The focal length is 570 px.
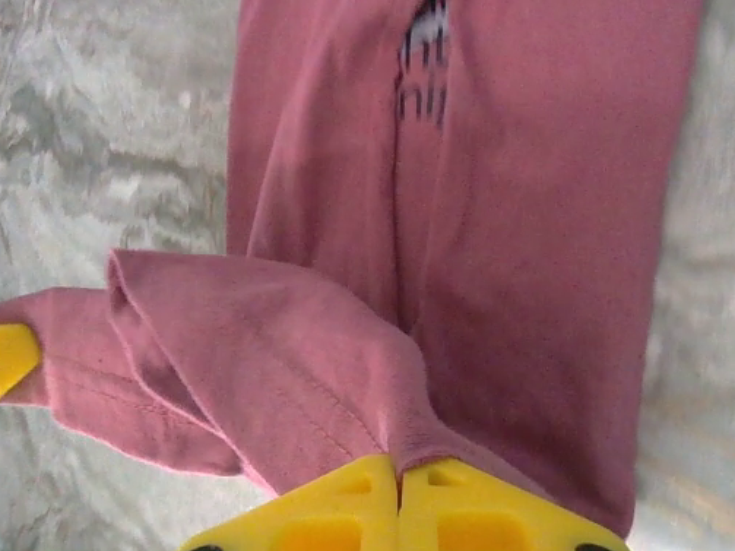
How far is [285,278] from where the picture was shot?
162mm

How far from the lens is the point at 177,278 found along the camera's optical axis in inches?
6.38

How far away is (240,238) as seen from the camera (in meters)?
0.30

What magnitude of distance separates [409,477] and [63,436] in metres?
0.43

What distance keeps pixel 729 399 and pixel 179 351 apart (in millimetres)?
161

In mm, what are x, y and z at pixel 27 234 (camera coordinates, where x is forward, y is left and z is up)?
(467, 274, 33)

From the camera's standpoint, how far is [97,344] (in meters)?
0.19

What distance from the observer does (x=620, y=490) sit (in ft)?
0.61

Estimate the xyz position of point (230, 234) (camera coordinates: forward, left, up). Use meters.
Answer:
(0.302, 0.072, 0.021)

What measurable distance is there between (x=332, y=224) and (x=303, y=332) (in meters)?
0.12

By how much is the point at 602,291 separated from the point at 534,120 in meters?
0.07

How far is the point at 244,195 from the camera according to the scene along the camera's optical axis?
11.64 inches

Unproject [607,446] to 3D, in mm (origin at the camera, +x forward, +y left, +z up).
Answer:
(187, -80, -57)

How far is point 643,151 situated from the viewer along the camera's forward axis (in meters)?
0.18

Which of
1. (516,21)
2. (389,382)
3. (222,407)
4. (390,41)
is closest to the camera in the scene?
(389,382)

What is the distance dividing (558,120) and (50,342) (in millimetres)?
194

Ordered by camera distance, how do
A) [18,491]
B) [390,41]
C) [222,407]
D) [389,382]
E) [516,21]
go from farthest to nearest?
1. [18,491]
2. [390,41]
3. [516,21]
4. [222,407]
5. [389,382]

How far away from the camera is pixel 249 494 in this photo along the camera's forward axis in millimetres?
306

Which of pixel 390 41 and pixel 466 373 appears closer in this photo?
pixel 466 373

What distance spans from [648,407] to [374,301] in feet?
0.36

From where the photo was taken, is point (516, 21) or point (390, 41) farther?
point (390, 41)

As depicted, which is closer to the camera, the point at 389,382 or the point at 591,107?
the point at 389,382

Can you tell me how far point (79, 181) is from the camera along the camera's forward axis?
1.357 feet
